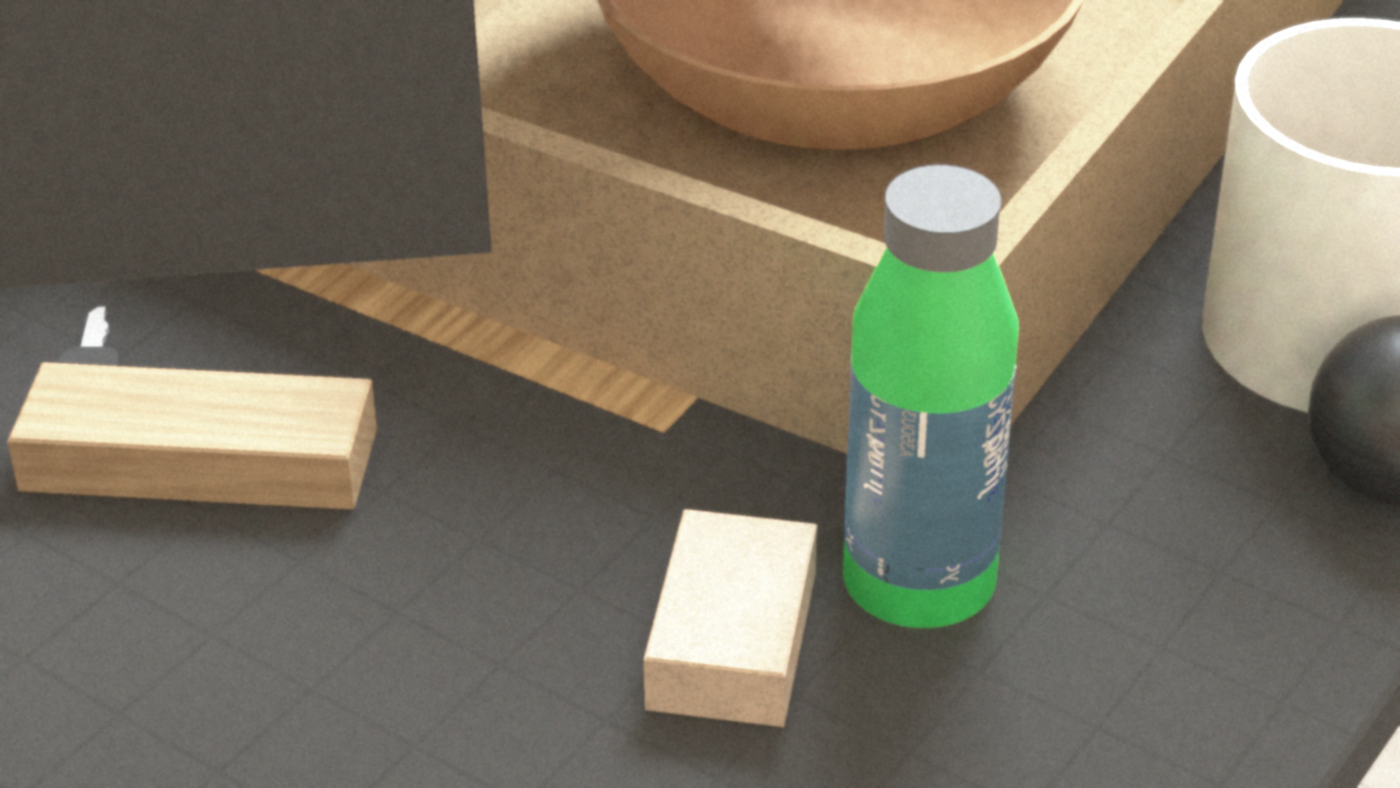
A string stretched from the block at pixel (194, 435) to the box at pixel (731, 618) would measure 0.179 m.
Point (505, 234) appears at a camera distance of 0.854 m.
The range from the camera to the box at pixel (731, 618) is 0.742 m.
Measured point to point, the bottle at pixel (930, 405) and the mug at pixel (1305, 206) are 0.156 m apart.
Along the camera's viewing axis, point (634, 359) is 0.855 m out.
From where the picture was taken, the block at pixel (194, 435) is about 0.803 m away.
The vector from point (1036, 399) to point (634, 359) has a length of 0.128 m.
